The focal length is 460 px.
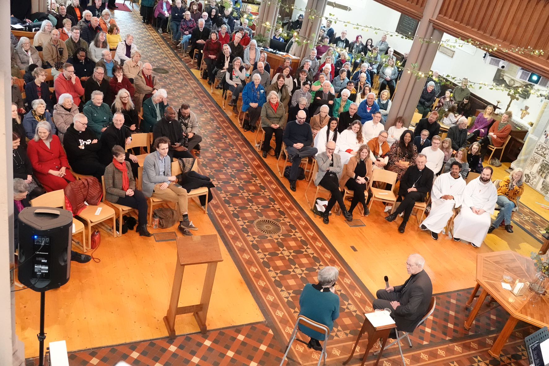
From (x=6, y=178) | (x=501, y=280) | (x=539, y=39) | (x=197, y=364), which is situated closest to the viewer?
(x=6, y=178)

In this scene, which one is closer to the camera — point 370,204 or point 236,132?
point 370,204

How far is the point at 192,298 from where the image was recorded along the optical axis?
5188 mm

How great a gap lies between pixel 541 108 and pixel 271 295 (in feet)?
27.4

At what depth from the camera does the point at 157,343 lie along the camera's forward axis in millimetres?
4562

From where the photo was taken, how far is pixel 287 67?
400 inches

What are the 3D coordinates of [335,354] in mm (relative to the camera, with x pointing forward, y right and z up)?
(4930, 648, -1831)

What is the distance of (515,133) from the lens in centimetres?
1076

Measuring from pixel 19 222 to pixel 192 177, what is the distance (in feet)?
10.4

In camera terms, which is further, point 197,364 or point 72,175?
point 72,175

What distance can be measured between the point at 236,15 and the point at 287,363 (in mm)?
13403

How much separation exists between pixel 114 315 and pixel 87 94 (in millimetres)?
4393

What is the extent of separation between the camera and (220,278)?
5.62 metres

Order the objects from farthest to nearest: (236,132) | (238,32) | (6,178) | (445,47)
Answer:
(445,47) > (238,32) > (236,132) > (6,178)

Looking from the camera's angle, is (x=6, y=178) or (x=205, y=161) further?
(x=205, y=161)

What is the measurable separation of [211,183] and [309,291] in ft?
8.95

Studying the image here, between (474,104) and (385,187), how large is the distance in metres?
5.69

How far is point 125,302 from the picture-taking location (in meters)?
4.95

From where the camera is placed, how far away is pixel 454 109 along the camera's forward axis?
11.0 meters

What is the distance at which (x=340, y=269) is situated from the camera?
6.25 m

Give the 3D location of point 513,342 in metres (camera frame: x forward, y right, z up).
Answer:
(5.78, 2.99, -1.99)

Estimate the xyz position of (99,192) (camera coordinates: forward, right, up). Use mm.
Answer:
(5652, -2139, -121)

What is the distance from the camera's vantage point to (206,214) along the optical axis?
6734mm
